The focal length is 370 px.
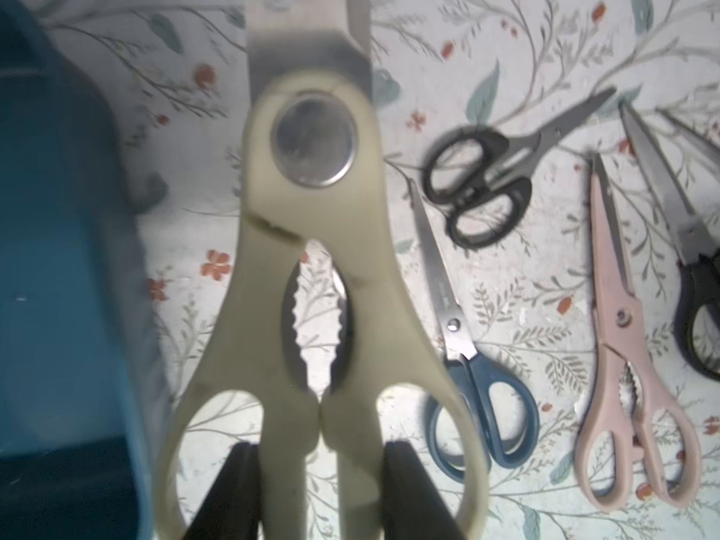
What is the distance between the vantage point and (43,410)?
0.628ft

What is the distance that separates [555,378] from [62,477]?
0.974 feet

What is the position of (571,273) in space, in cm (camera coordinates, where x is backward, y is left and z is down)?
(-23.2, -12.2, 0.1)

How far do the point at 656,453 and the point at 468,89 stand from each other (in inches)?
9.23

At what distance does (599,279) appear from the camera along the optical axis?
0.738ft

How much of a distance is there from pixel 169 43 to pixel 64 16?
53mm

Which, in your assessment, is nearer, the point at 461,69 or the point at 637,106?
the point at 461,69

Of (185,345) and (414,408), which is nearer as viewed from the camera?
(185,345)

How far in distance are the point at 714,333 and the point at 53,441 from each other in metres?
0.400

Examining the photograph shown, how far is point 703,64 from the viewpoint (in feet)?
0.730

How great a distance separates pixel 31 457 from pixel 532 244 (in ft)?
1.021

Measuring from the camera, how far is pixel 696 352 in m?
0.243

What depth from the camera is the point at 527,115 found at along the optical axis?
21.1cm

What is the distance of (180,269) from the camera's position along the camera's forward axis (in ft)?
0.631

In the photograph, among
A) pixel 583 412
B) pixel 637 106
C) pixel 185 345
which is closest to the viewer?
pixel 185 345

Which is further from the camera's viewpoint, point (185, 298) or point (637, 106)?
point (637, 106)

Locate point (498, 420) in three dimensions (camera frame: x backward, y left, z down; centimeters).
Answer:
(-24.0, -8.3, 8.6)

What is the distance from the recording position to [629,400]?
0.826ft

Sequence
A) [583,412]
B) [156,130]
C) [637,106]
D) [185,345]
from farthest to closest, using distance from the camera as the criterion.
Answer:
[583,412], [637,106], [185,345], [156,130]

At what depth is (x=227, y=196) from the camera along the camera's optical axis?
19.0cm

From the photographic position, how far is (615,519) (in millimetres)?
266

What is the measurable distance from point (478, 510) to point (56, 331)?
219mm

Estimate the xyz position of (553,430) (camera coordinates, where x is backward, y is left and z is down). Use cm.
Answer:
(-24.8, -11.8, 9.3)
